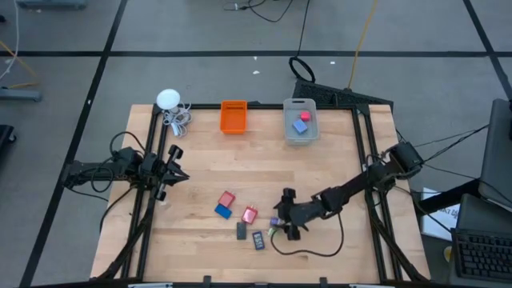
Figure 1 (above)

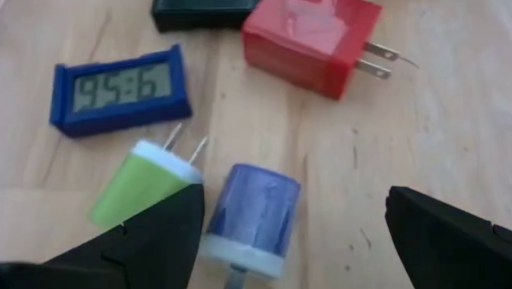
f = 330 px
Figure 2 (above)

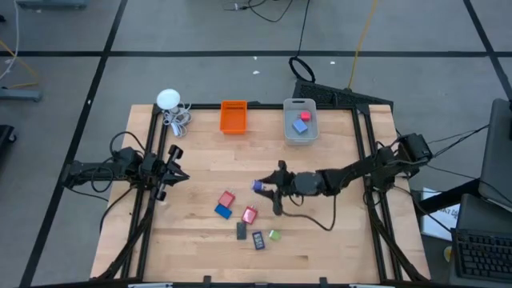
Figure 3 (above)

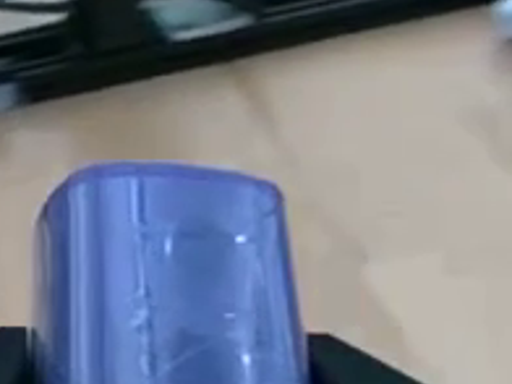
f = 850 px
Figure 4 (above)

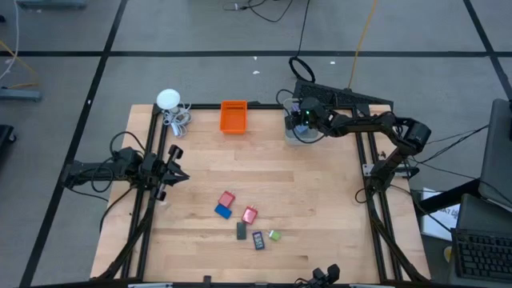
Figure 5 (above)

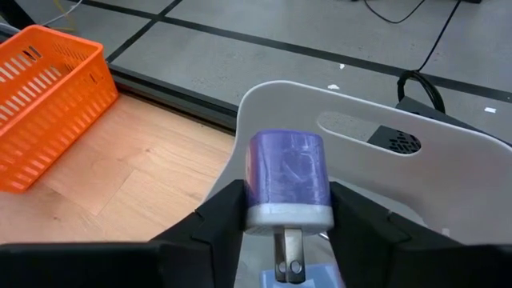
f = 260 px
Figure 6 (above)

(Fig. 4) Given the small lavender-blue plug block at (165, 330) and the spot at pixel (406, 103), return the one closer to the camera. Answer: small lavender-blue plug block at (165, 330)
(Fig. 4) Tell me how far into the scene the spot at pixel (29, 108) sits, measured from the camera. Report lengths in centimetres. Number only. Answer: 50.1
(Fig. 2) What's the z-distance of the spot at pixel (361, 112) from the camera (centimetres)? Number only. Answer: 15.6
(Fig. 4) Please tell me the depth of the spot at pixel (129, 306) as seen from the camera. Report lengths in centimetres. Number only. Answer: 8.5
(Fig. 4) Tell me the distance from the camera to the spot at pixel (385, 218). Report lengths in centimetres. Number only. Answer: 40.2
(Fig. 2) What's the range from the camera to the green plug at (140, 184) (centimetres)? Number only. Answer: 11.2
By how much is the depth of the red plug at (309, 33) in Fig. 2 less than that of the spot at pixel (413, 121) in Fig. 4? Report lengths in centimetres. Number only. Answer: 32.1
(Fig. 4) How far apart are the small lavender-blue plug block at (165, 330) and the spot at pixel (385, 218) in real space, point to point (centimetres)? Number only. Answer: 32.4
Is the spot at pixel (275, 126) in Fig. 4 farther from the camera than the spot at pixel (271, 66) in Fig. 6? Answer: No.
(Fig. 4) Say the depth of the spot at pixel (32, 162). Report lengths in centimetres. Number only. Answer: 45.1
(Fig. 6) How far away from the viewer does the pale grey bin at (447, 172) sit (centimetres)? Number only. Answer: 13.3
